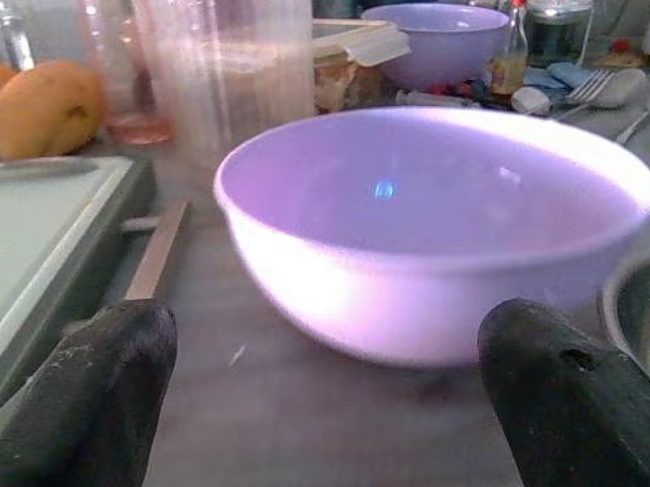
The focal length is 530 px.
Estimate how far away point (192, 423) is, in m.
0.169
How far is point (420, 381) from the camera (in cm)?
17.7
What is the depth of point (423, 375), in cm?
18.0
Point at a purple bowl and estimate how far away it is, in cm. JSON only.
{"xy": [437, 233], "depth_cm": 22.4}
